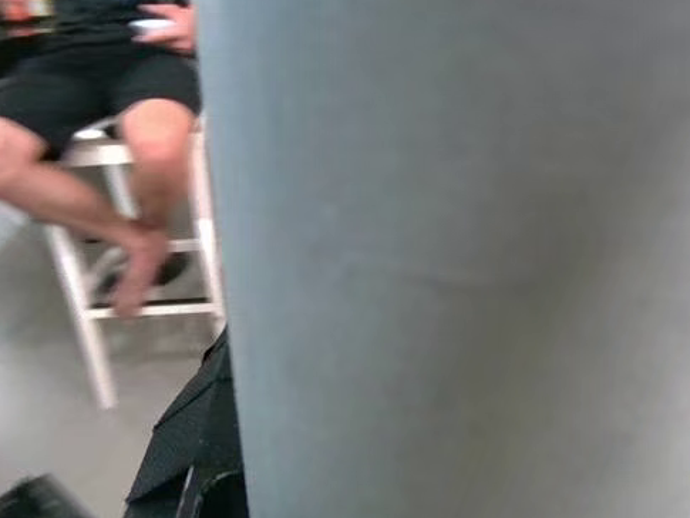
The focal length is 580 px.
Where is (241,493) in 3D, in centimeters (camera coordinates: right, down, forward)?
(-1.1, 2.6, 6.5)

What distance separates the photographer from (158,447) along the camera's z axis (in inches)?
2.87

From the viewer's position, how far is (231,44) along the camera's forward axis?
0.049 meters

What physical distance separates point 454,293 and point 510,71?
0.018 m

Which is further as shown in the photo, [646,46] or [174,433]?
[174,433]

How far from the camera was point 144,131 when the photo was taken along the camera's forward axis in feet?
3.350

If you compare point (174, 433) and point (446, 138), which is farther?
point (174, 433)

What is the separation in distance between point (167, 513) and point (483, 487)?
0.033 meters

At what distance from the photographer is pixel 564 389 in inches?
2.00

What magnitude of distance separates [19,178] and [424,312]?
1.123 meters

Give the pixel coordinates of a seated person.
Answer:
(93, 86)

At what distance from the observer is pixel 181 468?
0.214ft

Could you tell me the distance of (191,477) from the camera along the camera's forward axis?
64 millimetres

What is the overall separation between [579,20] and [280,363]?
1.56 inches

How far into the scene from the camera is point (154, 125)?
1023 mm

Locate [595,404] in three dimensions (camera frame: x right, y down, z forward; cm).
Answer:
(2.2, 1.3, 5.1)

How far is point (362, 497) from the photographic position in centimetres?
6.0
